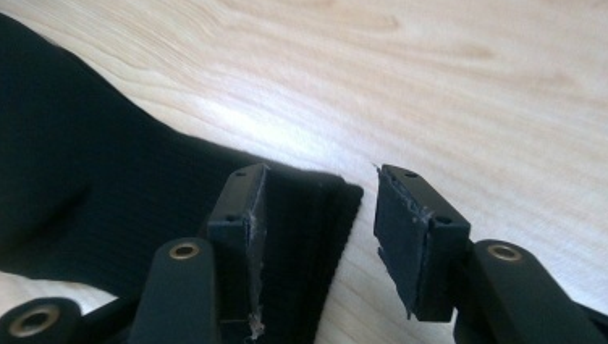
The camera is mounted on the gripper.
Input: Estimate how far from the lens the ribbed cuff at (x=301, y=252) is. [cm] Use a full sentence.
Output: From the lens, the ribbed cuff at (x=301, y=252) is about 12.3 cm away.
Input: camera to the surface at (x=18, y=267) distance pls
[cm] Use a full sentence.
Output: In camera coordinates, the surface at (x=18, y=267) has a depth of 14.2 cm.
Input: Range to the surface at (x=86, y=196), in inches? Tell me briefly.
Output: The depth of the surface at (x=86, y=196) is 6.3 in.
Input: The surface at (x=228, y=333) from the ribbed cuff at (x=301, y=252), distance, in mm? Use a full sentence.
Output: Taking depth into account, the surface at (x=228, y=333) and the ribbed cuff at (x=301, y=252) are 35 mm apart.
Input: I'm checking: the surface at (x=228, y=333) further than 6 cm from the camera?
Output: yes
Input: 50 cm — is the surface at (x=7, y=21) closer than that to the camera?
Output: yes
